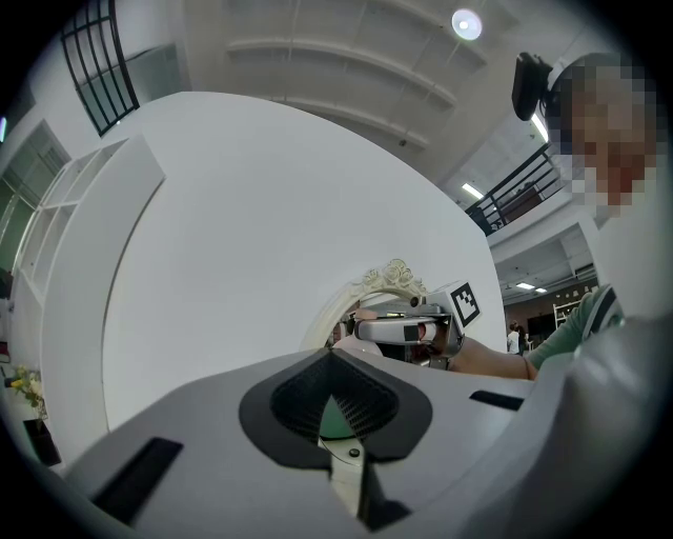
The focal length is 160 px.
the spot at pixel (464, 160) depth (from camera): 287 centimetres
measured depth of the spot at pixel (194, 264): 37 centimetres
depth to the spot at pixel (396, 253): 54 centimetres
